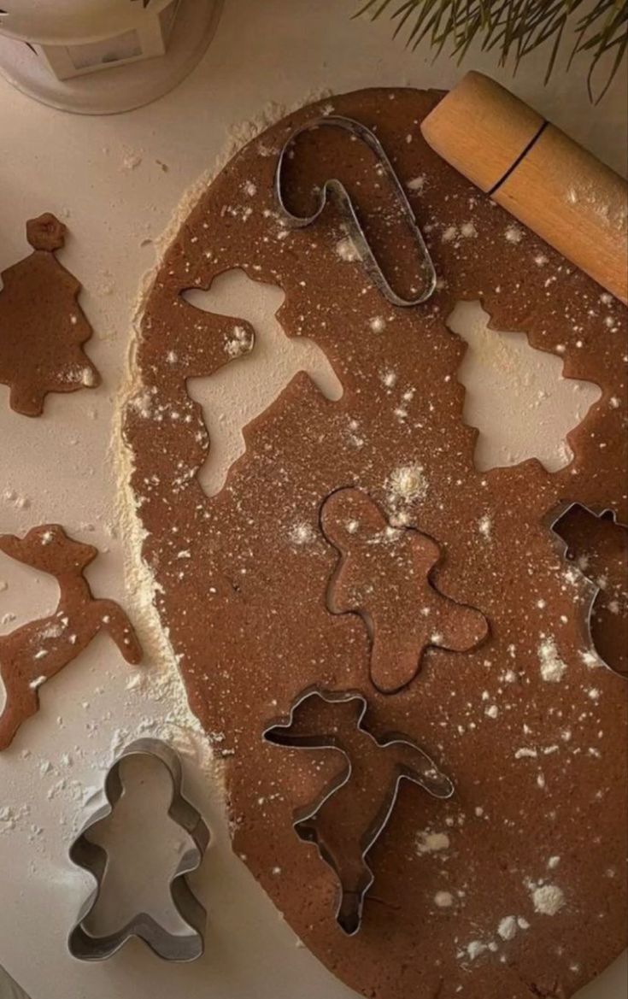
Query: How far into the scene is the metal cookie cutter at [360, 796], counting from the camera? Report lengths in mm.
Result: 528 mm
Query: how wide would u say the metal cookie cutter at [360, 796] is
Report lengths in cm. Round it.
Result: 5 cm
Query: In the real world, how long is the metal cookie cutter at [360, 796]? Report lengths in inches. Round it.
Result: 3 in
